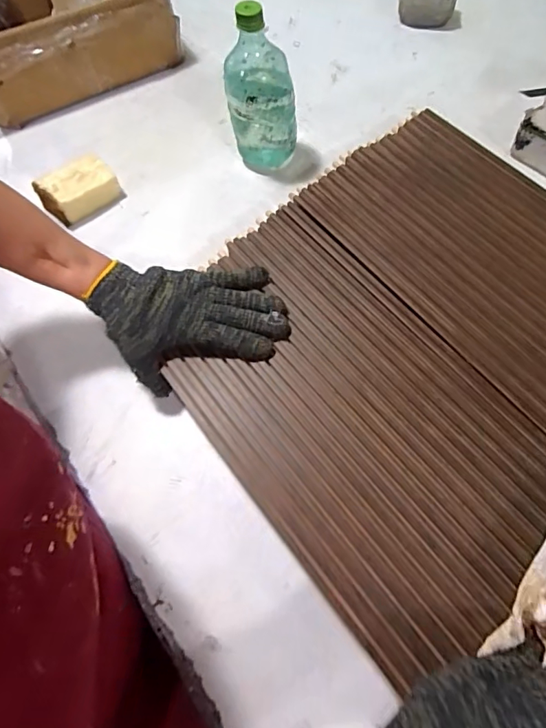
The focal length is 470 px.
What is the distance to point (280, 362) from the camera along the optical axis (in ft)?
1.54

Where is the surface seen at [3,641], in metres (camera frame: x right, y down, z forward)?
(-0.114, 0.116, 0.240)

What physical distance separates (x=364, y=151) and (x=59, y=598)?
1.783 feet

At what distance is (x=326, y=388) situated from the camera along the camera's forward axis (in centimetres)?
45.6

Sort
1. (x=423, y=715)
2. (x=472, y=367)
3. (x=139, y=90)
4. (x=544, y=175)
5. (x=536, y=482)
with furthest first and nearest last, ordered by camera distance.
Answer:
(x=139, y=90)
(x=544, y=175)
(x=472, y=367)
(x=536, y=482)
(x=423, y=715)

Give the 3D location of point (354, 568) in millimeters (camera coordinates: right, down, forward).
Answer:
(68, 158, 396)

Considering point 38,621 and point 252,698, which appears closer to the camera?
point 38,621

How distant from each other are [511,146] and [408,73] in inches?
9.04

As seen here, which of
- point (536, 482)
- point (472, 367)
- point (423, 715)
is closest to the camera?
point (423, 715)

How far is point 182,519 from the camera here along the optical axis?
474 mm

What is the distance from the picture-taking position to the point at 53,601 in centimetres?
27.6

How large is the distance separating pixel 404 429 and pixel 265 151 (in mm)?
437

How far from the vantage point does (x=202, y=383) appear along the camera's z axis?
470mm

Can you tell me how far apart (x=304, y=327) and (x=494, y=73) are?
59.5 centimetres

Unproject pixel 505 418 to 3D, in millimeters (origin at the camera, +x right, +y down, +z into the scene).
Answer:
(217, 48, 425)

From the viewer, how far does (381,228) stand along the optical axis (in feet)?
1.71

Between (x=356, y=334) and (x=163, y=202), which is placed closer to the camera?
(x=356, y=334)

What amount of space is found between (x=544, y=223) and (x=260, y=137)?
0.38 m

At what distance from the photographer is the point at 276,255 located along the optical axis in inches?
20.56

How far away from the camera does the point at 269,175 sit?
2.095 feet

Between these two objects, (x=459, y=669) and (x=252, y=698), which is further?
(x=252, y=698)

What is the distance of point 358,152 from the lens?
0.57 metres

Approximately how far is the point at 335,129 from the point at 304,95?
0.09 metres
